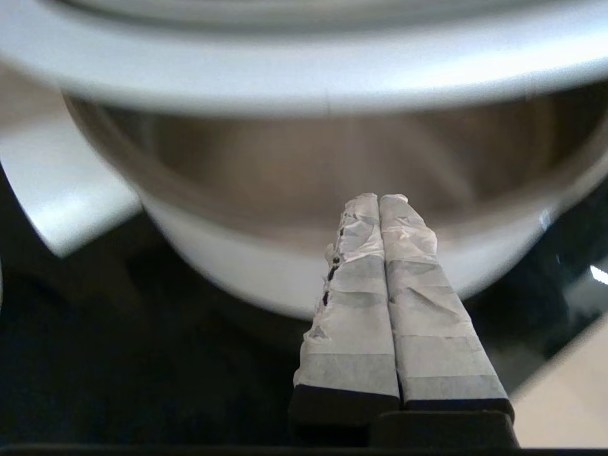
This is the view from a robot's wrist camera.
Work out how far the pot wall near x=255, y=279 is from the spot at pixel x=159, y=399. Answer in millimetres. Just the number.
94
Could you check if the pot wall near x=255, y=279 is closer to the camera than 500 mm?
yes
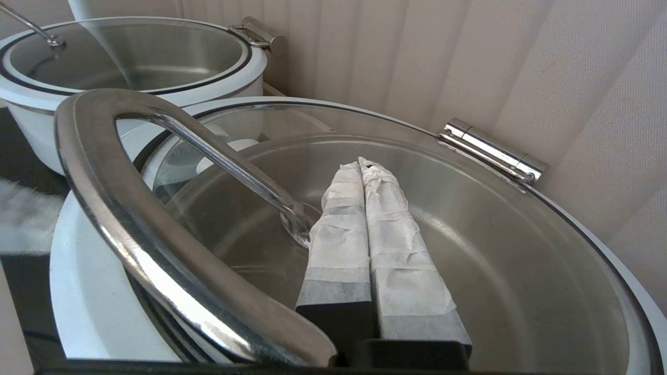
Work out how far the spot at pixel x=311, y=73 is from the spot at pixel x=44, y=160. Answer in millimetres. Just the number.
385
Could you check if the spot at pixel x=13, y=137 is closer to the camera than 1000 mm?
yes
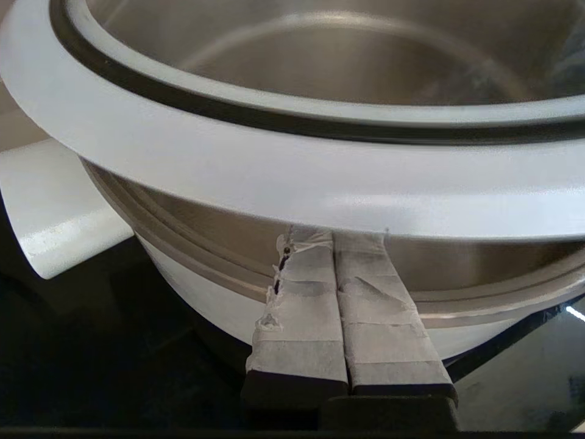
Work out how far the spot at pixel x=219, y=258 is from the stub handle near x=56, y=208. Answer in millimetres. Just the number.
93
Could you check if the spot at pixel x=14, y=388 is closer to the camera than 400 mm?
yes
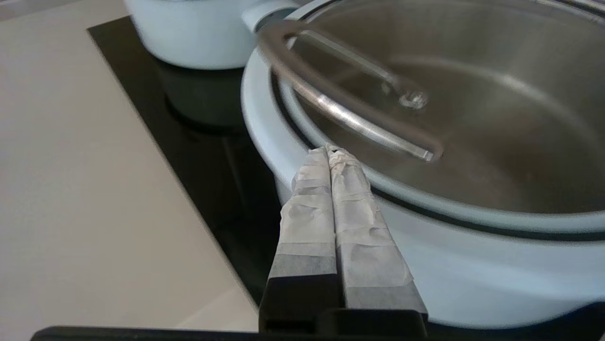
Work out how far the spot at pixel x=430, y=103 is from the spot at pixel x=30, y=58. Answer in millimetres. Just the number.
660
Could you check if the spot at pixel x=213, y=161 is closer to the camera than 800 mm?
yes
